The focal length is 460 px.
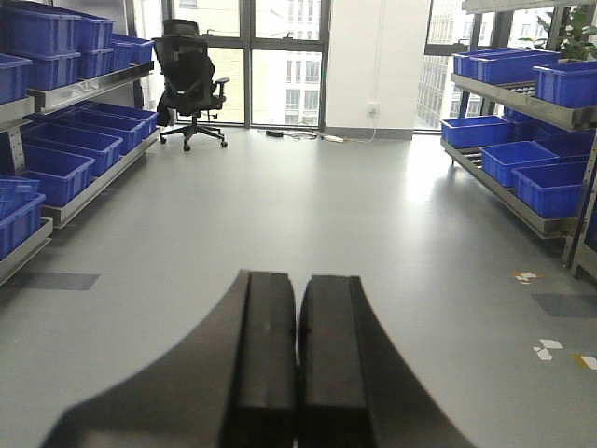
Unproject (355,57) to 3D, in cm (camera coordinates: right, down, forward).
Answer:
(66.0, -144.3, 456.0)

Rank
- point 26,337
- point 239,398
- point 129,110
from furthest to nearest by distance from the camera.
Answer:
point 129,110, point 26,337, point 239,398

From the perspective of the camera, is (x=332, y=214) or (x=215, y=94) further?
(x=215, y=94)

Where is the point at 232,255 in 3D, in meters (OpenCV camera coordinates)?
(-0.271, 0.249, 2.228)

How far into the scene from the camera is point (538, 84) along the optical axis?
2.262m

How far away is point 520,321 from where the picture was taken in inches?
70.52

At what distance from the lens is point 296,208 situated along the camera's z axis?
2851mm

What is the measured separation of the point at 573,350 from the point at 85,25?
255.8 centimetres

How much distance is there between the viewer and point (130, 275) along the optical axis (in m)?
2.007

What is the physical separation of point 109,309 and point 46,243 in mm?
524

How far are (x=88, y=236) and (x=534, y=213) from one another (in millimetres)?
2234

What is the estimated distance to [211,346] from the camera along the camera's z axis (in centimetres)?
8.5

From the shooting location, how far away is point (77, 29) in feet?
7.431

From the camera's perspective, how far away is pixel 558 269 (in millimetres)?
2195

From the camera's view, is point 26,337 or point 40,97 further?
point 40,97

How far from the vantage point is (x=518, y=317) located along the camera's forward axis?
5.944ft

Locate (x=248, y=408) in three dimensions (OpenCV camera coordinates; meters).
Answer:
(-0.006, 0.033, 0.074)

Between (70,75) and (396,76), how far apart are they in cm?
319.8

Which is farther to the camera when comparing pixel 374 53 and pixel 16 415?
pixel 374 53

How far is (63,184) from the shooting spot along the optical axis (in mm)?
2136

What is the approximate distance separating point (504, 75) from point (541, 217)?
1129mm

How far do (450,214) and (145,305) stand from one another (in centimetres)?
189.1

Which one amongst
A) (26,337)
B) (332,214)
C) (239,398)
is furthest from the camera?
(332,214)
